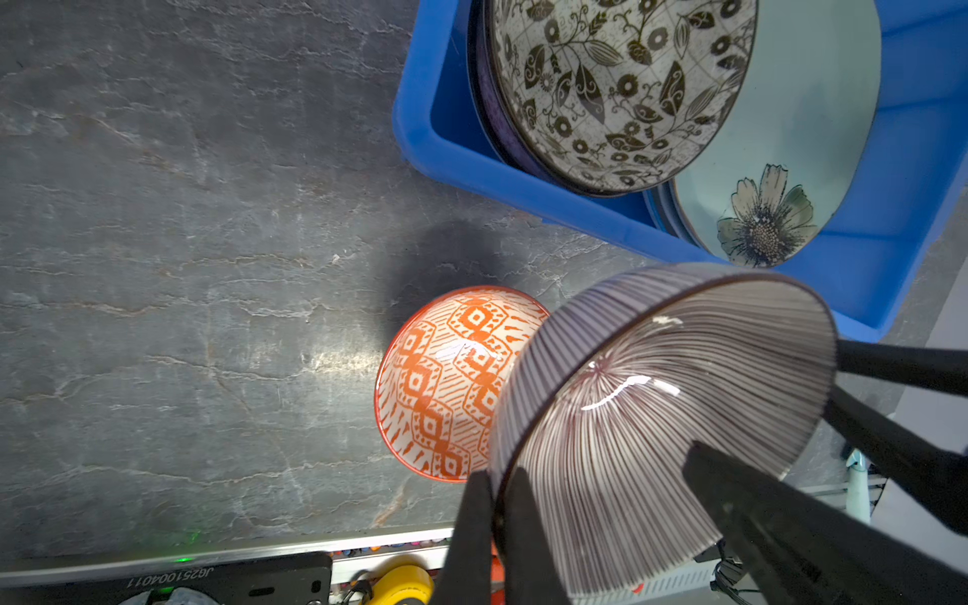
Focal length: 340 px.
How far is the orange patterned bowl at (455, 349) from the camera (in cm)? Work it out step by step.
Actual size ~ 11.0 cm
Edges: (411, 469), (486, 286)
Size in the image = sqrt((486 - 411)**2 + (469 - 286)**2) = 198 px
Distance from the camera = focal length * actual size / size in the image = 340 * 11.0 / 198 = 18.9 cm
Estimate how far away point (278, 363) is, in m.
0.216
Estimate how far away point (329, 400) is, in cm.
23.3
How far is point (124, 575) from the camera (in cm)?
21.8
